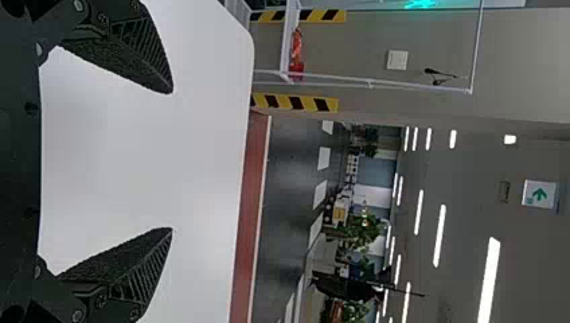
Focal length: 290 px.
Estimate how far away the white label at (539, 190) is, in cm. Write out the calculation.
Physical size ≈ 21.0 cm
Opposite edges: (538, 206), (541, 182)
Size in the image = √((541 − 538)² + (206 − 182)²) = 24 px
Distance from the camera = focal length × physical size / size in the image = 290 × 21.0 / 24 = 253.8 cm
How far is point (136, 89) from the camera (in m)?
0.297
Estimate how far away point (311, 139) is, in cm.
553.4
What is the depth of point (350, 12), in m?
2.050
